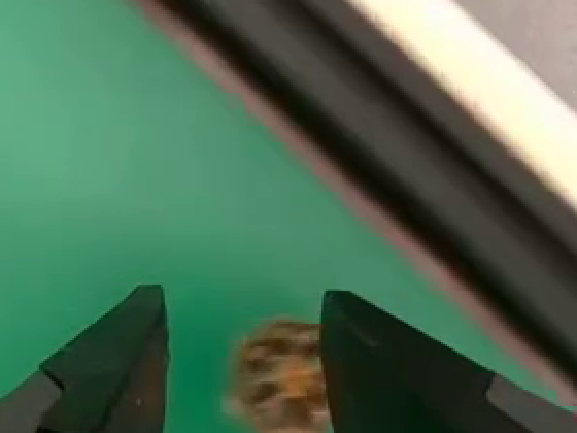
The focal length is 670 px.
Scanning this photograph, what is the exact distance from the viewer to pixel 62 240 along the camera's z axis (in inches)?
4.71

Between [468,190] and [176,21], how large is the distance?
0.206ft

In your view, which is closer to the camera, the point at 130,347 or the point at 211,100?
the point at 130,347

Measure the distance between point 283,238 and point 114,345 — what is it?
53 mm

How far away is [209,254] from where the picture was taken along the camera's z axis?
0.409 feet

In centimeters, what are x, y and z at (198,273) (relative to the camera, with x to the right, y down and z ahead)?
(-1.7, 1.1, 12.4)

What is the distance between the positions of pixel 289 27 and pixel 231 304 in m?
0.05

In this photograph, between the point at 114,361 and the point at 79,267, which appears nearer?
the point at 114,361

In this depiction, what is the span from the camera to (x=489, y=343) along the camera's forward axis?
0.430 ft

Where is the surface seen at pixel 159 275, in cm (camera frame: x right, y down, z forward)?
(-2.4, 1.1, 12.3)

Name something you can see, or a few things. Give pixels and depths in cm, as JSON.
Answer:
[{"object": "small orange-brown trinket", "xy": [279, 384], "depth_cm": 12.2}]

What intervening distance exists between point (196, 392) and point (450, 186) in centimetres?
5.9

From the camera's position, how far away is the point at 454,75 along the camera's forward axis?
12.3 cm

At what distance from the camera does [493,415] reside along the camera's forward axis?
0.07m

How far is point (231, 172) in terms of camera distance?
0.416 ft

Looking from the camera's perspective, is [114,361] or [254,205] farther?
[254,205]

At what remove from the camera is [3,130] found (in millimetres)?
120

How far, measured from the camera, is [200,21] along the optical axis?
0.13 meters
